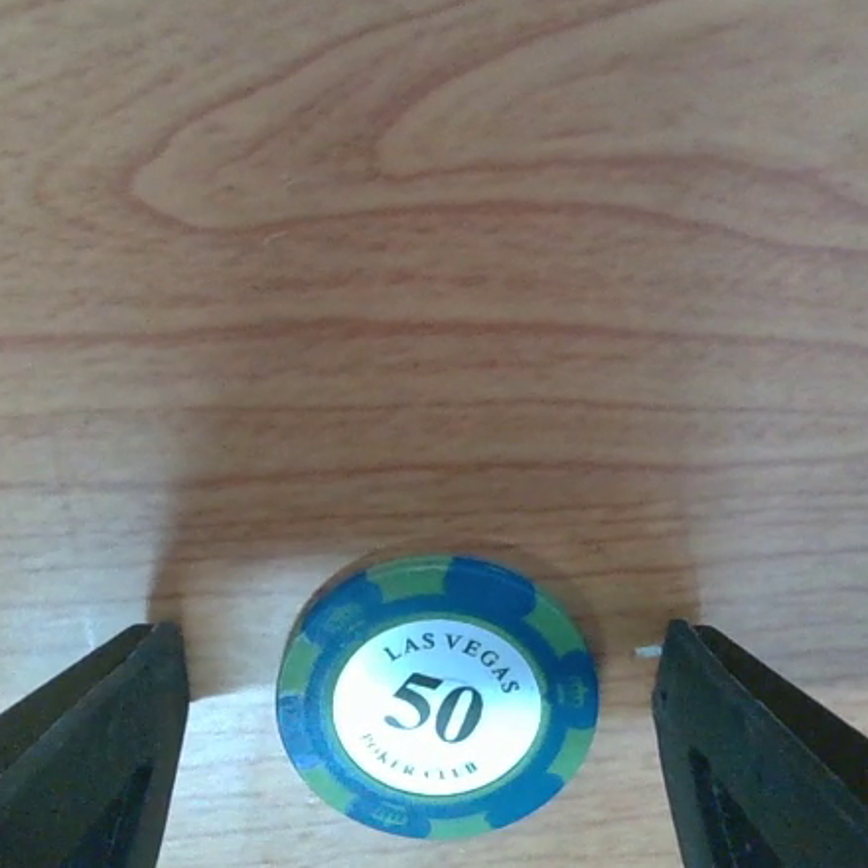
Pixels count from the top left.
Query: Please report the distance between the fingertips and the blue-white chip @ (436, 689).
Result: 0.003 metres.
